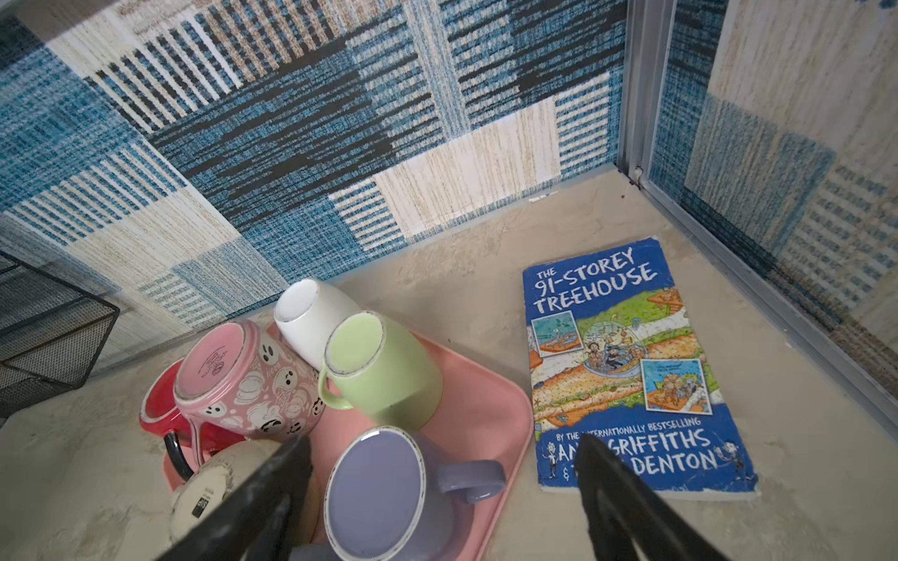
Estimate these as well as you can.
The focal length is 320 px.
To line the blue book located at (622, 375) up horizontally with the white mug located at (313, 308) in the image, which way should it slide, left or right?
left
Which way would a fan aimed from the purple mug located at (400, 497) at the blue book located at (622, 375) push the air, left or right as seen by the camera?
right
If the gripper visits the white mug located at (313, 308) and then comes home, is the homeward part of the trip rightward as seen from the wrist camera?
yes
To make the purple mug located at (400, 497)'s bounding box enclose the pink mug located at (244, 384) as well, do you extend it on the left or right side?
left
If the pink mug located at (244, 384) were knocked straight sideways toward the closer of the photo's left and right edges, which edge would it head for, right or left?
left
